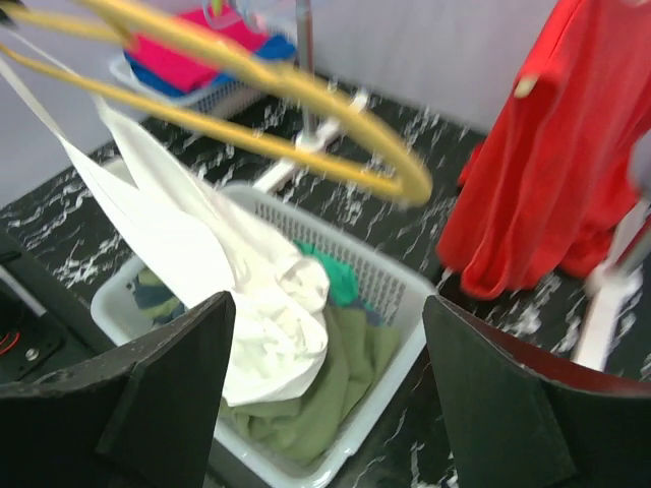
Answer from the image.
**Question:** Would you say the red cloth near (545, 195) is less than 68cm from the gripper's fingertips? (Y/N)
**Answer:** Y

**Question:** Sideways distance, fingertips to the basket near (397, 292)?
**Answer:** Right by 8.5cm

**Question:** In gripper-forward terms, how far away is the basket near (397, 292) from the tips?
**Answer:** 19.3cm

